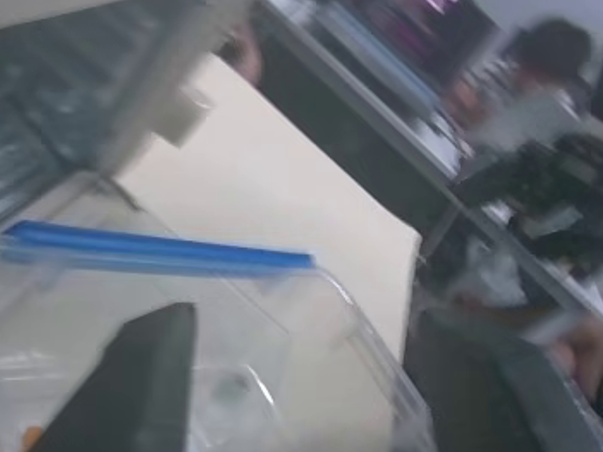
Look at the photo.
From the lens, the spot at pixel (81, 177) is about 38.6 cm away.
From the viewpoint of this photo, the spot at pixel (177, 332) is 8.9 cm away.
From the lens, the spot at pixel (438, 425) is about 8.9 cm away.
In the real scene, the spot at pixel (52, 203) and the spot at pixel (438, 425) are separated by 30.4 cm, point to point.
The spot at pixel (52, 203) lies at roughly 35.1 cm from the camera.
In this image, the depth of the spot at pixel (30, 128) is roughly 37.9 cm.
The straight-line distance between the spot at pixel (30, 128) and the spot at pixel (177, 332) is 32.8 cm.
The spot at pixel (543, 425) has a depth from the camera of 6.6 cm.
